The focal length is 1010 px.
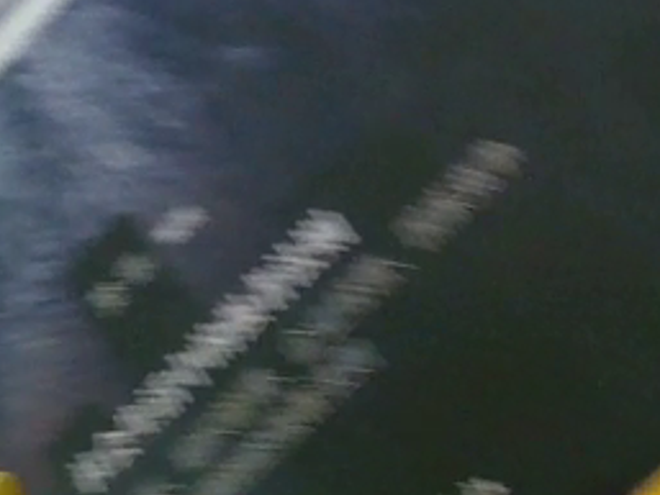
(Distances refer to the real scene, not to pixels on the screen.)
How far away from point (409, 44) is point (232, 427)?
1.94 inches

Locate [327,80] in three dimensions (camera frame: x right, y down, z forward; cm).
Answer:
(0.0, -2.0, 12.0)

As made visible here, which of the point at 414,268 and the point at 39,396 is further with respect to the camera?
the point at 39,396

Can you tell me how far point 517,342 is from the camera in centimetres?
10.7

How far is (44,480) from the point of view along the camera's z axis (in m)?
0.138

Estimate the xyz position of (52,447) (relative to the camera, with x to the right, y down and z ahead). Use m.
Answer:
(-0.034, 0.025, 0.138)

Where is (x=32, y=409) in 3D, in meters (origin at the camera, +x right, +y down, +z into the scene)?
(-0.037, 0.020, 0.140)

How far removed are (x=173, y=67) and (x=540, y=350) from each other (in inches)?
2.37

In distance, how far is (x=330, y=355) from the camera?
118 mm

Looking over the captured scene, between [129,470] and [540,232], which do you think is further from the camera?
[129,470]

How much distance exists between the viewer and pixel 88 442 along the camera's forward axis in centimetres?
13.5

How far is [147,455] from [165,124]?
0.133 ft

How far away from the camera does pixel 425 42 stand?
4.49 inches

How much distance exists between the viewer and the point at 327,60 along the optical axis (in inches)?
4.75

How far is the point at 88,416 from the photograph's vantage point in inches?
5.32

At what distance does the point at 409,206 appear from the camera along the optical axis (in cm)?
11.4

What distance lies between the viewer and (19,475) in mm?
141

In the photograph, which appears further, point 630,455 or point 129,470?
point 129,470

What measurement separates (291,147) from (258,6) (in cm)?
1.9

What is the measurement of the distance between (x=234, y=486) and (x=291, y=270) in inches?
1.01
